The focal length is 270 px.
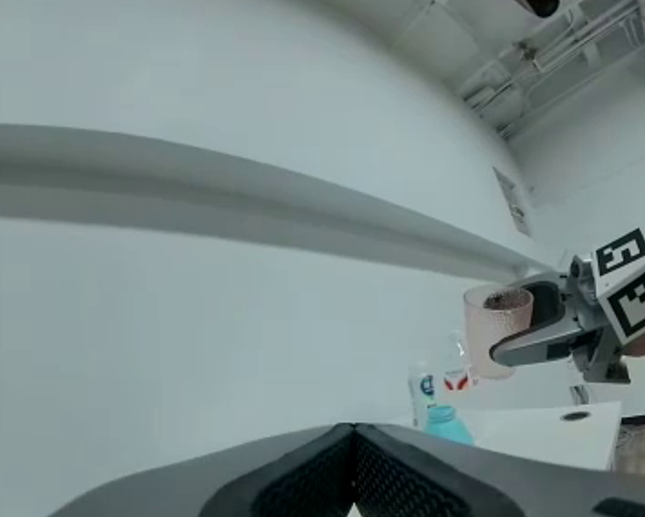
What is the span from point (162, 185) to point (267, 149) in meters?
0.31

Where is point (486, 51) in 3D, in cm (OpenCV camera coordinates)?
(125.2, -171.6, 173.6)

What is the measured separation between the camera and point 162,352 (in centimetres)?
57.3

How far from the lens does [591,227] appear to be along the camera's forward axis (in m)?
1.72

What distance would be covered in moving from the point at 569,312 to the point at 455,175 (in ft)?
4.43

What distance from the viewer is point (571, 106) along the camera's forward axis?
1.90 meters

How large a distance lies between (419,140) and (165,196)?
1148 mm

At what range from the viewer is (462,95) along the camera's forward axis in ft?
6.83

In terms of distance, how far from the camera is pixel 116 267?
59.5 cm

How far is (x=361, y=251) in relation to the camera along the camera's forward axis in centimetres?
99.4

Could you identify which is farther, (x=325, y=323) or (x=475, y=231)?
(x=475, y=231)

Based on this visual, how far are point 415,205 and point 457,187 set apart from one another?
0.47 metres

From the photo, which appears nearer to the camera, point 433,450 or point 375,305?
point 433,450

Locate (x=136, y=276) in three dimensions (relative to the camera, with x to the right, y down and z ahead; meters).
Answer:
(-0.454, 0.034, 0.611)

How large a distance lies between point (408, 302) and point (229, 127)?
0.84m

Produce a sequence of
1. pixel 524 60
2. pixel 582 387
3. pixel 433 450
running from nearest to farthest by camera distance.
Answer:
pixel 433 450 < pixel 582 387 < pixel 524 60

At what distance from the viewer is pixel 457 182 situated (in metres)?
1.33

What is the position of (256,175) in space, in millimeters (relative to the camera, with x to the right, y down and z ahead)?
(-188, -237, 767)

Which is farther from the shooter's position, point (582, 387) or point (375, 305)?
point (582, 387)

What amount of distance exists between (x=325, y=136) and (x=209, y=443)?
0.95 meters

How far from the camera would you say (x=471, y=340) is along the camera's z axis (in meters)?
0.26

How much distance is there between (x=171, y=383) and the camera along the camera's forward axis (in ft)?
1.82

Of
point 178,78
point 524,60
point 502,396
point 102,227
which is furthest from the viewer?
point 524,60
